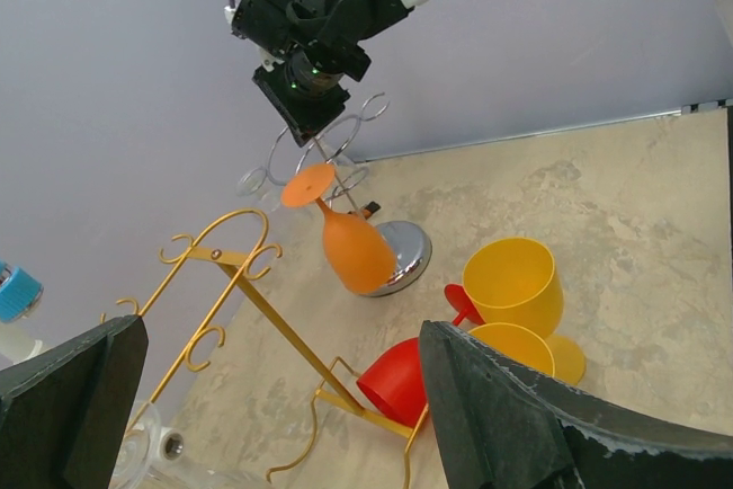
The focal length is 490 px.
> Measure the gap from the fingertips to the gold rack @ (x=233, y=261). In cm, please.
23.8 cm
